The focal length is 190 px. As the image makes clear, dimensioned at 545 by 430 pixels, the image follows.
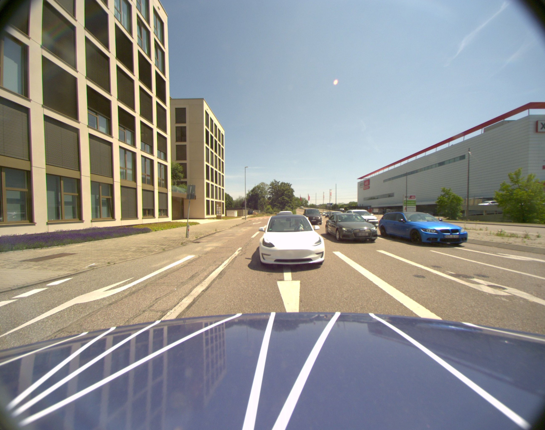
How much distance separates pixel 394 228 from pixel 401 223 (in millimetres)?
628

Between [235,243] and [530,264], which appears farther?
[235,243]

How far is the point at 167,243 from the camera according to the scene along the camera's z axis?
1125 centimetres

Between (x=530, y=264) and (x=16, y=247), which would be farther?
(x=16, y=247)

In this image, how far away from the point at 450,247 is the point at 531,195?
32.7 metres

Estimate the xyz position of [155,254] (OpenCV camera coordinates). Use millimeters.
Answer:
(-5353, 1676, 8671)

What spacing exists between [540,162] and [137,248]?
9009cm

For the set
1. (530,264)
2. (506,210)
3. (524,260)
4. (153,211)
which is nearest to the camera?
(530,264)

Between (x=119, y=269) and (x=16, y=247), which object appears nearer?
(x=119, y=269)

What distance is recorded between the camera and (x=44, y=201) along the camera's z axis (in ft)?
37.5

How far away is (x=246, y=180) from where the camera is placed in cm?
3664

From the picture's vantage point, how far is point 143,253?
8580 millimetres

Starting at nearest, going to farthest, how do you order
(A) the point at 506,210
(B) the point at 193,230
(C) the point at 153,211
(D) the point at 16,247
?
(D) the point at 16,247
(B) the point at 193,230
(C) the point at 153,211
(A) the point at 506,210

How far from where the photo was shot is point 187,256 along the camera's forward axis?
794 centimetres

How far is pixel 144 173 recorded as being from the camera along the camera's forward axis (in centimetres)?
2050

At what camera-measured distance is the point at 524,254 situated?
651cm

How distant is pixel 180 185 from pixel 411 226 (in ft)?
116

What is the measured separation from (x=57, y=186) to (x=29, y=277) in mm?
12650

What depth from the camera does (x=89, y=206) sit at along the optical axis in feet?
46.6

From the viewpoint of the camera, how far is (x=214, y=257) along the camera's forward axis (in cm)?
752

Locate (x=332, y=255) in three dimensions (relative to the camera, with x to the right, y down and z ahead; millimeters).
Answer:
(2164, 1430, 7054)

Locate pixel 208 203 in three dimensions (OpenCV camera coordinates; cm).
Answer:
(-1336, -279, 3959)

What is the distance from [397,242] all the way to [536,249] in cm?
425
